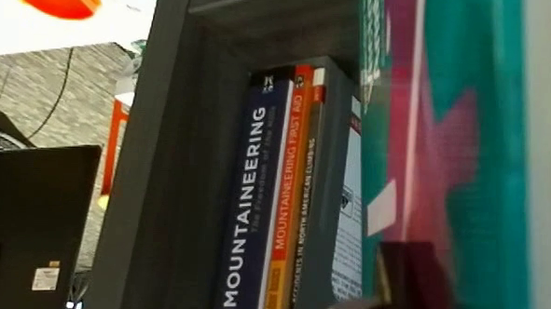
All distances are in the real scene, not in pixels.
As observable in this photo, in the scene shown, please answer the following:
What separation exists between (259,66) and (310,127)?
0.067 meters

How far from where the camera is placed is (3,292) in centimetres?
258.3

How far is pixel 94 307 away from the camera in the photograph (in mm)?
374

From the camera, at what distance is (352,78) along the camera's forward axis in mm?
478

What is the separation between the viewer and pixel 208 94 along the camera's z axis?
1.468 feet

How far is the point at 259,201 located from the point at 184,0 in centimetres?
13.4

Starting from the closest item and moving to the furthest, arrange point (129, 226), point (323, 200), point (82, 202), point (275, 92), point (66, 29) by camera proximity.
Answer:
point (129, 226) → point (323, 200) → point (275, 92) → point (66, 29) → point (82, 202)

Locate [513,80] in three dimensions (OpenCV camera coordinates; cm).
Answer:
(2.2, -0.7, 6.3)

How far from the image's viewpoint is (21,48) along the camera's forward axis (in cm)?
161.4

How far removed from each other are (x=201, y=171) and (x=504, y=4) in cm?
37.6

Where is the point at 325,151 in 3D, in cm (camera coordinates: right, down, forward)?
(3.3, -0.2, 43.9)

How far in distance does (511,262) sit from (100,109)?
317.1 cm

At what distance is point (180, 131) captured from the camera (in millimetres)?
421

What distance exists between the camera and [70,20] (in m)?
1.332

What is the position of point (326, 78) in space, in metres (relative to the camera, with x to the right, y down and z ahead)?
(0.034, -0.050, 0.456)

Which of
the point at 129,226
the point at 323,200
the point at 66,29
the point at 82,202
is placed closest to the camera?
the point at 129,226

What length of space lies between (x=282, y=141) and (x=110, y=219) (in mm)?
122

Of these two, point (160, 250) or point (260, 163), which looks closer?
point (160, 250)

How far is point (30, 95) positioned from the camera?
3.162 metres

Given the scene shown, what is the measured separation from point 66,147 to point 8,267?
0.528 meters

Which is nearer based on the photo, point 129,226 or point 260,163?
point 129,226

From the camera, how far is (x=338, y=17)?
1.384 feet
